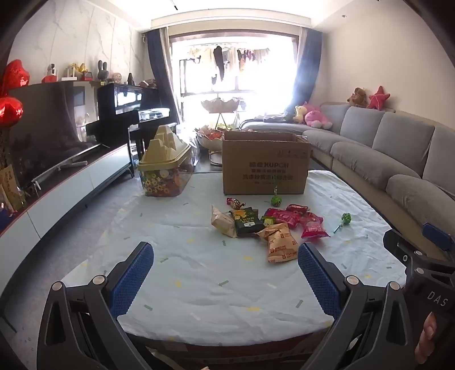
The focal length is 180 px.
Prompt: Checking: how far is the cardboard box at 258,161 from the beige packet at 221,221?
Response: 19.1 cm

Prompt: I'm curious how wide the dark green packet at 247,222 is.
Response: 5.0 cm

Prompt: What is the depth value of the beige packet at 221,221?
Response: 32.2 cm

